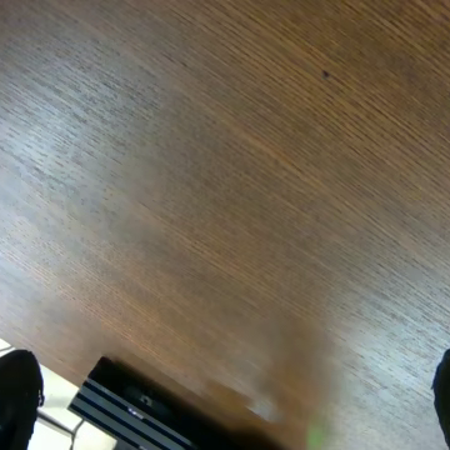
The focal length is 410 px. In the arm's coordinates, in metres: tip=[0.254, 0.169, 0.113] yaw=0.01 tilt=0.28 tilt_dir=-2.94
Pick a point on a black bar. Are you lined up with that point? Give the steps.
Black bar: pixel (154, 406)
Where the gripper would land: (310, 178)
Error right in the image ~ -0.102 m
Error up in the image ~ -0.201 m
Image right, in the arm's axes = (cos(yaw), sin(yaw)) = (cos(0.01), sin(0.01)) = (1.000, 0.010)
Image up, in the arm's axes = (-sin(yaw), cos(yaw)) = (-0.010, 1.000)
Move = error right * image right + error up * image up = -0.102 * (1.000, 0.010) + (-0.201) * (-0.010, 1.000) = (-0.100, -0.202) m
Target = tip + move = (0.254, 0.169) + (-0.100, -0.202) = (0.154, -0.033) m
Distance to move = sqrt((-0.100)**2 + (-0.202)**2) = 0.225 m
Lined up (within 0.02 m)? 0.225 >= 0.02, so no
